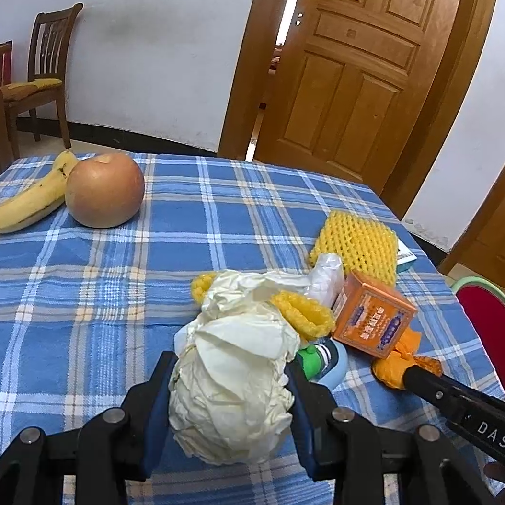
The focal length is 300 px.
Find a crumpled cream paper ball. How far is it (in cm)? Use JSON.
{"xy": [236, 389], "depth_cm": 8.7}
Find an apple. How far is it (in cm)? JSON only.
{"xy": [105, 189], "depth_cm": 20.9}
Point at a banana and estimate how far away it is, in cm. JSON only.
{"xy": [26, 202], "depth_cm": 20.9}
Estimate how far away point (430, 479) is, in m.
0.046
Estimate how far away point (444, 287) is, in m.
0.303
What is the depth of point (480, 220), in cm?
106.7
